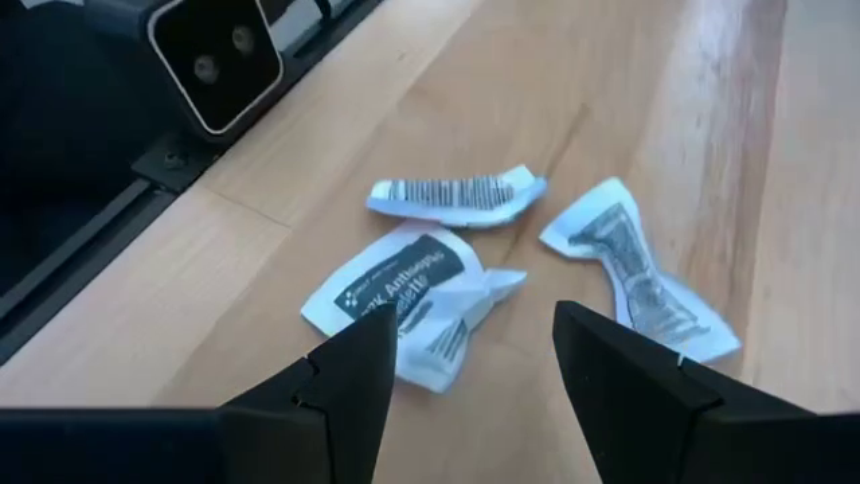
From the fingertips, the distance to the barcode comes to 0.049 metres.
